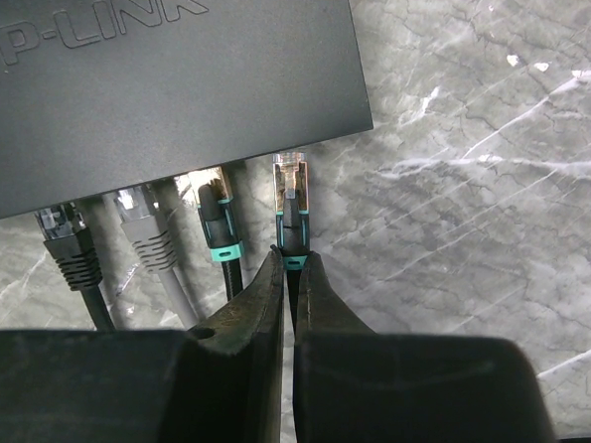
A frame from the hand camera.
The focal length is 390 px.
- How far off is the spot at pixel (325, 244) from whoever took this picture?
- 155 mm
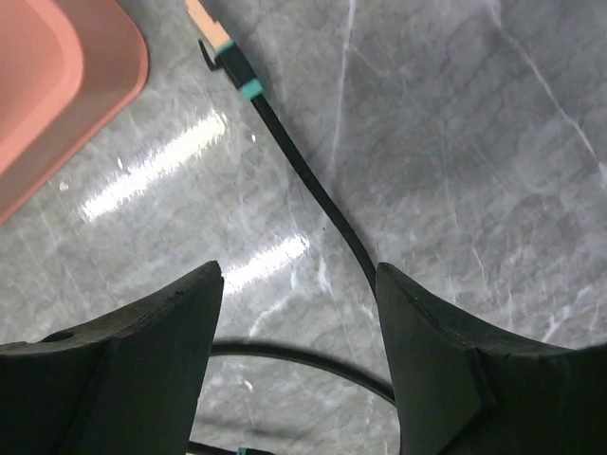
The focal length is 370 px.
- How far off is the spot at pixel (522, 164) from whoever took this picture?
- 170 mm
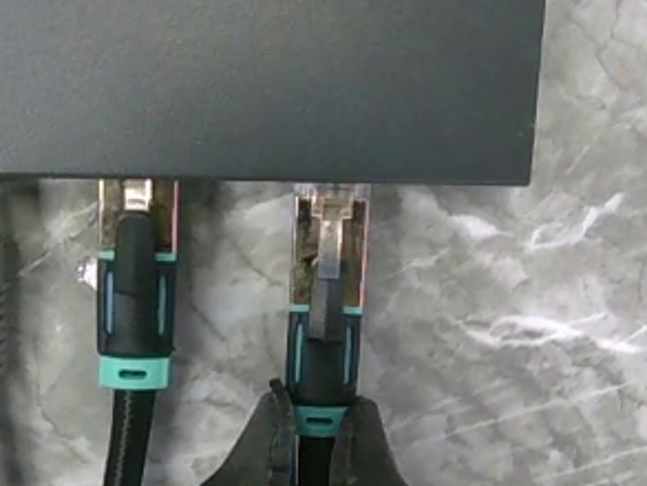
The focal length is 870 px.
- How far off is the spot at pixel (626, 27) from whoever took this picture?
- 152 mm
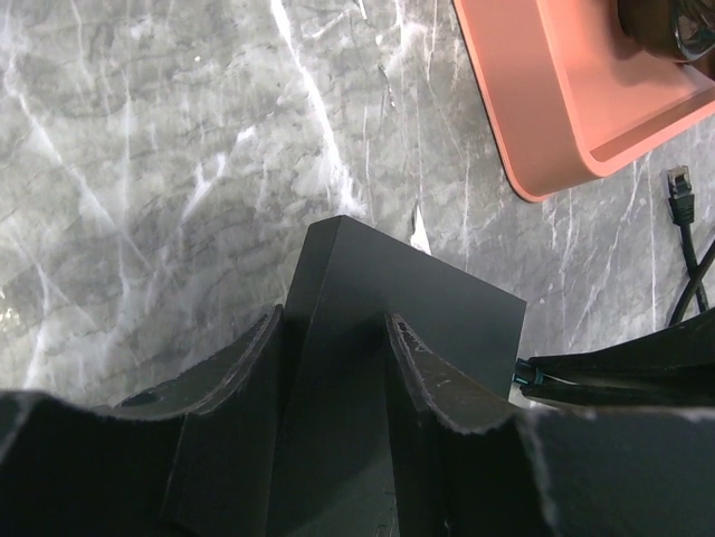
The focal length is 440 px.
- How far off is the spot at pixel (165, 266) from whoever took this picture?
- 139 mm
